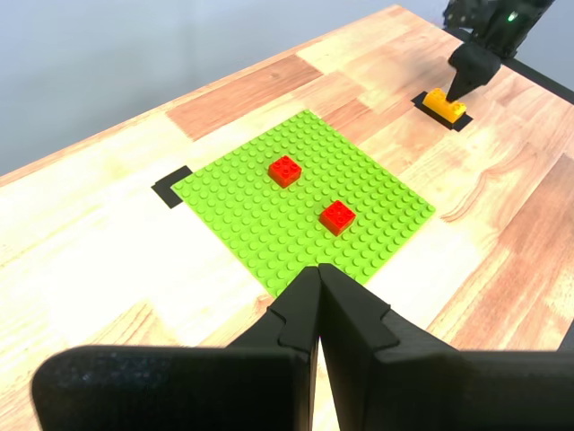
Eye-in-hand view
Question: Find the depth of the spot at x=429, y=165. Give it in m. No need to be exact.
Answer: 0.54 m

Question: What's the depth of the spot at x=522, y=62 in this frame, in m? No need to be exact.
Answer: 2.34 m

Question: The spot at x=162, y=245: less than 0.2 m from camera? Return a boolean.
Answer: False

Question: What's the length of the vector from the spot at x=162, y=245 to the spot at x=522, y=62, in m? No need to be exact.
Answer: 2.81 m

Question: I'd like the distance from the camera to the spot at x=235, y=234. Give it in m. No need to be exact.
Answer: 0.42 m

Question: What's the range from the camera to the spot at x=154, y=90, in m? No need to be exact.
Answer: 1.16 m

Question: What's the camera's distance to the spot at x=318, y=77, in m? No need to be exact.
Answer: 0.63 m

